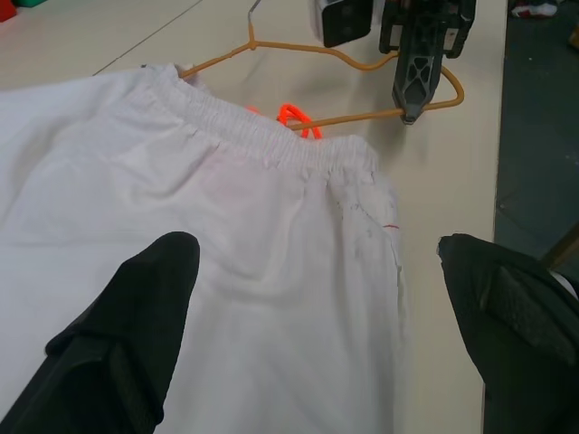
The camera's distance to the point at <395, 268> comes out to 20.1 centimeters.
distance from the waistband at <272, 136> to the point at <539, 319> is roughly 23.7 centimeters
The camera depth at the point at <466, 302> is 8.3 centimeters.
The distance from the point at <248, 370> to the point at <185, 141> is 17.8 centimeters.
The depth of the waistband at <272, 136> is 27.7 centimeters.
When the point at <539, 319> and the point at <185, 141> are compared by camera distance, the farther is the point at <185, 141>.
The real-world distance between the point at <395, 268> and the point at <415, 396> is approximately 6.6 centimeters.
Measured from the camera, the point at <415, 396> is 16.1 centimeters away.
